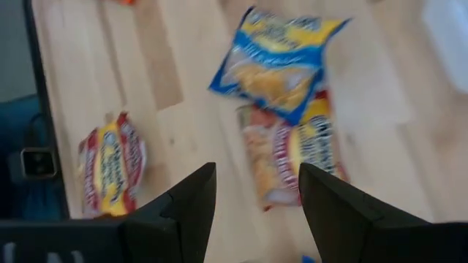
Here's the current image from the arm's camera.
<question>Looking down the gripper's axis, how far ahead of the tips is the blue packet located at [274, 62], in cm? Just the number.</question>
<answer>17.2</answer>
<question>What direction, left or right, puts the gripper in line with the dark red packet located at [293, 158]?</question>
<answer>right</answer>
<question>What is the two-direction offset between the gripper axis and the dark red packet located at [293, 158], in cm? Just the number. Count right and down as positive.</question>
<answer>(4.9, 5.8)</answer>
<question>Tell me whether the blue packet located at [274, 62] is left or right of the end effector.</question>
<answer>right</answer>
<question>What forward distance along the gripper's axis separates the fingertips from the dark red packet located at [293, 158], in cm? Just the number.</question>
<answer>13.2</answer>
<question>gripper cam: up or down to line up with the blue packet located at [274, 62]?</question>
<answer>up</answer>
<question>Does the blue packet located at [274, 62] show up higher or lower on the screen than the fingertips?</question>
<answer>higher</answer>
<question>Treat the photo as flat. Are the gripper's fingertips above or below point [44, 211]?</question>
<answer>above</answer>
